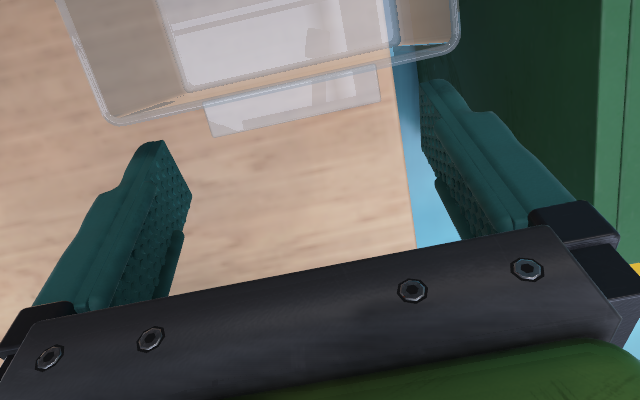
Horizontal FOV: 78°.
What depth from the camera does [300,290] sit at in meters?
0.066

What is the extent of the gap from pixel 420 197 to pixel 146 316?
988 mm

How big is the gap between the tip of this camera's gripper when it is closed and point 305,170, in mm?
187

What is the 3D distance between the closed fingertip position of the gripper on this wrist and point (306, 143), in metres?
0.180

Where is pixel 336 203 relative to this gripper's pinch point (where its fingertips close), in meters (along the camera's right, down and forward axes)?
(0.024, 0.025, 0.198)

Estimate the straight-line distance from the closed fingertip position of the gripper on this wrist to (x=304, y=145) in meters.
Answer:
0.181

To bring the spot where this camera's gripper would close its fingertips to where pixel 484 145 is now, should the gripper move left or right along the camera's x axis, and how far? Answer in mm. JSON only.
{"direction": "right", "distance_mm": 52}

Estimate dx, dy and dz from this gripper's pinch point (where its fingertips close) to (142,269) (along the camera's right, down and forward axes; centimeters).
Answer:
(-4.3, 4.2, -3.8)

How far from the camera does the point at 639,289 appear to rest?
0.214 ft

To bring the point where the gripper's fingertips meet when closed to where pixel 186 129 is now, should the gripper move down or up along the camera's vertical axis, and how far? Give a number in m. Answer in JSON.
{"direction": "up", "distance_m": 0.037}

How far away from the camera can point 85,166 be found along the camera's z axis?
336 mm

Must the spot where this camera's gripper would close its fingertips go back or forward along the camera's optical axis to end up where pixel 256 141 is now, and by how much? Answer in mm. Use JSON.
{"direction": "forward", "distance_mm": 178}

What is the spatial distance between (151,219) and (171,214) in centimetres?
1.6

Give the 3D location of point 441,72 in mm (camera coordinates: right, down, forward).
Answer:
(223, -234, 720)

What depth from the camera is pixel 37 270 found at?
0.372 m

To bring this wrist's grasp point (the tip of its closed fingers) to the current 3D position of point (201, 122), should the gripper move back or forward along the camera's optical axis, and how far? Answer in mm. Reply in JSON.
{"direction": "forward", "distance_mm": 171}

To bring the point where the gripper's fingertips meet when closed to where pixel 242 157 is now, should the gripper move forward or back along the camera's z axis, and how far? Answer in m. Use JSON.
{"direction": "forward", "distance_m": 0.182}

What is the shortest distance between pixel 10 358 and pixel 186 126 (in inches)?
10.45

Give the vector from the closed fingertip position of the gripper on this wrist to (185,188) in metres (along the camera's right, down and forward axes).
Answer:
(-0.044, 0.017, 0.004)

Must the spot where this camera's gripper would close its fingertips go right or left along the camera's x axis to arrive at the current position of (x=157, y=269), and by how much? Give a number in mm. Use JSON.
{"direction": "left", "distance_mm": 41}
